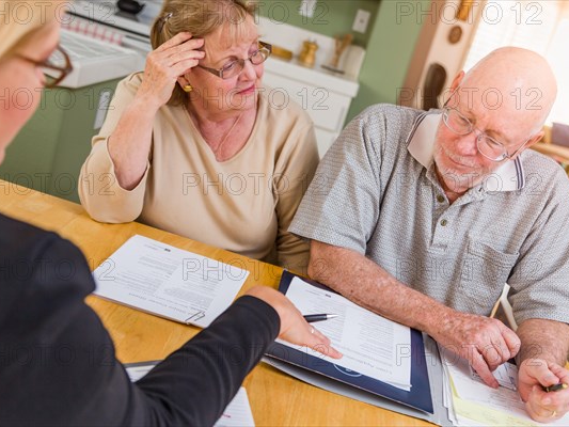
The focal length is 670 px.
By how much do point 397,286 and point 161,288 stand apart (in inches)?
19.0

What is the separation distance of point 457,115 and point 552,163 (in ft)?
0.98

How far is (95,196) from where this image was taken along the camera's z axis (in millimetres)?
1424

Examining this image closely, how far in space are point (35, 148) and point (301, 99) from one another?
1769mm

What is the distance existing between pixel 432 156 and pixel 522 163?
8.8 inches

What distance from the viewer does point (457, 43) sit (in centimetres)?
649

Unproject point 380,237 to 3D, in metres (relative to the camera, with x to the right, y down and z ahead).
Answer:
(0.22, 0.06, 1.55)

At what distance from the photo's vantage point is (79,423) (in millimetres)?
596

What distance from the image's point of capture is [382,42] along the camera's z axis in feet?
12.9

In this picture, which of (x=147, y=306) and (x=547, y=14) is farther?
(x=547, y=14)

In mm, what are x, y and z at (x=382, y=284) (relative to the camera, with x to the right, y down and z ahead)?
(203, 146, 1375)

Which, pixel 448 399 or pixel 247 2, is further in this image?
pixel 247 2

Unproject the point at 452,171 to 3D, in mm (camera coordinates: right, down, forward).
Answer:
(367, -92, 1460)

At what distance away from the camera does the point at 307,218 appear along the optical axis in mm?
1502

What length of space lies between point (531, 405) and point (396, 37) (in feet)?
10.1

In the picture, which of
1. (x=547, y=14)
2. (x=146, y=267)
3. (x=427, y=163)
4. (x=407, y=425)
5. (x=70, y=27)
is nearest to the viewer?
(x=407, y=425)

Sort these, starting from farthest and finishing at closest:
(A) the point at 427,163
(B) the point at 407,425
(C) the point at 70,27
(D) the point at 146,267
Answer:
1. (C) the point at 70,27
2. (A) the point at 427,163
3. (D) the point at 146,267
4. (B) the point at 407,425

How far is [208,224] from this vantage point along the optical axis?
63.5 inches

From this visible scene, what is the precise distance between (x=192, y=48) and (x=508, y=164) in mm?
769

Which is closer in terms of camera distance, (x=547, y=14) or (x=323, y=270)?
(x=323, y=270)

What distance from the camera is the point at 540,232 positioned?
1.50 meters

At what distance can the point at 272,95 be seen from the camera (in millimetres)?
1725

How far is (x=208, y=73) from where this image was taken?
1549 millimetres
